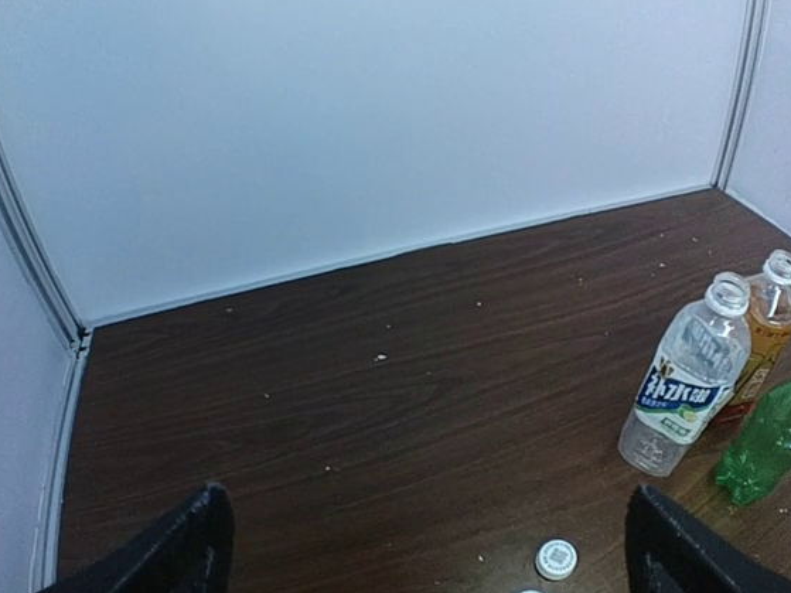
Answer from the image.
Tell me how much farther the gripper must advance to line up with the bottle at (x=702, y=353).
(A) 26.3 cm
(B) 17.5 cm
(B) 17.5 cm
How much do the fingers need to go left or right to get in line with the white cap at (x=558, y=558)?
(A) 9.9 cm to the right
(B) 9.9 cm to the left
(A) 9.9 cm to the right
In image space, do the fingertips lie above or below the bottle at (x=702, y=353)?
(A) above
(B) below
(B) below
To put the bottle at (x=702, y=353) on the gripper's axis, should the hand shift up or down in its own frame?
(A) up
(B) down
(B) down
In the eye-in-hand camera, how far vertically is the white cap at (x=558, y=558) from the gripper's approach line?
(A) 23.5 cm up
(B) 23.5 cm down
(B) 23.5 cm down
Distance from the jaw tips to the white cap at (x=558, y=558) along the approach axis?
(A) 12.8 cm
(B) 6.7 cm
(A) 12.8 cm
